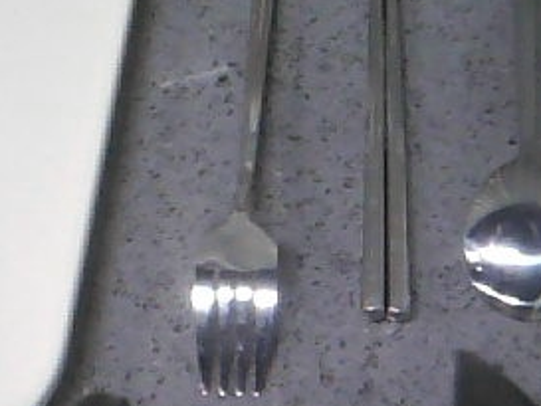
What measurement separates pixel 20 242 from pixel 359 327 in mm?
107

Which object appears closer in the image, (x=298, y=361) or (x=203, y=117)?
(x=298, y=361)

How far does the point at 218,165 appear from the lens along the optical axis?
1.031 feet

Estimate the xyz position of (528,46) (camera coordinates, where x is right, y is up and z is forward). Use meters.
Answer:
(0.086, 0.052, 0.324)

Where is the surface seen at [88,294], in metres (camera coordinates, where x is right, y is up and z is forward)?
(-0.054, -0.027, 0.291)

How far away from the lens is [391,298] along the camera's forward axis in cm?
28.0

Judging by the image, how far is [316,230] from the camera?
29.9cm

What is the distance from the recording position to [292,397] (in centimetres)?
26.9

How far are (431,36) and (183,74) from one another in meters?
0.087

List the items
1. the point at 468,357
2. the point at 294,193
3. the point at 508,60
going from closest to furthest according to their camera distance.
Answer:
the point at 468,357 < the point at 294,193 < the point at 508,60

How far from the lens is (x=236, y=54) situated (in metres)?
0.339

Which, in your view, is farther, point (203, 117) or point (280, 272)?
point (203, 117)

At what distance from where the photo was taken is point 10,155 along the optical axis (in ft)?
1.049

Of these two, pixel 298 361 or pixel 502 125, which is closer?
pixel 298 361

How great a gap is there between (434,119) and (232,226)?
0.255ft

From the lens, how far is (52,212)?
0.306 metres

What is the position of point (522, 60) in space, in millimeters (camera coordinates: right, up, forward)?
(84, 47, 323)

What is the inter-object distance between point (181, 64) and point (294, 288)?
9.7 centimetres

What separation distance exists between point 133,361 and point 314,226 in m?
0.068

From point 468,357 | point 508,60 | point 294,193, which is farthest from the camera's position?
point 508,60

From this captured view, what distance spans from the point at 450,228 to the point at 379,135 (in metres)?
0.039

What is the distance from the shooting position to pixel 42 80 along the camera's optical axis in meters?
0.337

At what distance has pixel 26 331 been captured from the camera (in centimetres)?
28.4
